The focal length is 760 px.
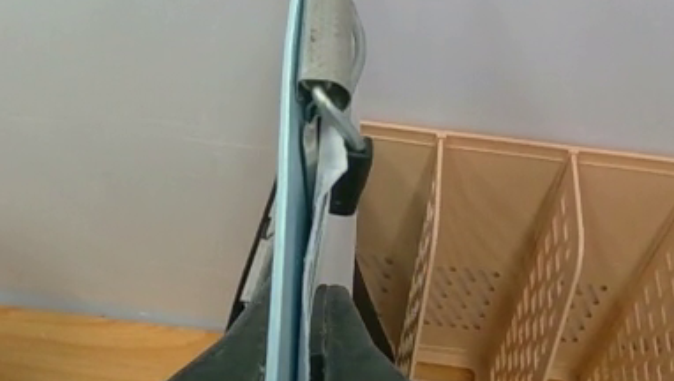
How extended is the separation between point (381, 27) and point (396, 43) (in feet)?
0.043

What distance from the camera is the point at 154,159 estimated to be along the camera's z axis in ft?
1.722

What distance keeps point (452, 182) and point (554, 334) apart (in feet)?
0.375

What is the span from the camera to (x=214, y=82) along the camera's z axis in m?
0.464

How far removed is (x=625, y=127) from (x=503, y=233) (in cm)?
11.5

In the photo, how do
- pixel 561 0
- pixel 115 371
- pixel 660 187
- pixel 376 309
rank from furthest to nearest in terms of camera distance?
pixel 115 371, pixel 376 309, pixel 660 187, pixel 561 0

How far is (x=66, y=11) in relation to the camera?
1.438 feet

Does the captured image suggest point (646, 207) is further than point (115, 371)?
No

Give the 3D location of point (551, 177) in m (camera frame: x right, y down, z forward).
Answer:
(0.135, -0.008, 0.475)

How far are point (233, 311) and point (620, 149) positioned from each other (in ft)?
1.159

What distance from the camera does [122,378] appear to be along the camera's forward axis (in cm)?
64.4

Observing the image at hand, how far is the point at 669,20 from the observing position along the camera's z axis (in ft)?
1.282

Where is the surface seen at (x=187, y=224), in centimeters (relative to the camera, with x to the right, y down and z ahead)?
(-11.3, 2.6, 57.6)

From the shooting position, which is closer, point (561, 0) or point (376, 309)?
point (561, 0)

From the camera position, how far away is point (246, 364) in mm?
96

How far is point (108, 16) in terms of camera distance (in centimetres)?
43.7

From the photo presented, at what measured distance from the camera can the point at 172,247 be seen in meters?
0.599

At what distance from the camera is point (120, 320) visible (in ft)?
2.234

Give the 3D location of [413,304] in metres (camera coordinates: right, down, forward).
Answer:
(0.054, 0.079, 0.525)

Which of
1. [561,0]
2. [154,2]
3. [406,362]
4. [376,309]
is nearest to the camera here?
[561,0]

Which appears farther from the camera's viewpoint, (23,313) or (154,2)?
(23,313)

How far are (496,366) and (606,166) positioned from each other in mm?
222

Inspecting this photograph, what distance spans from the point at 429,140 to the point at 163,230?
233 mm
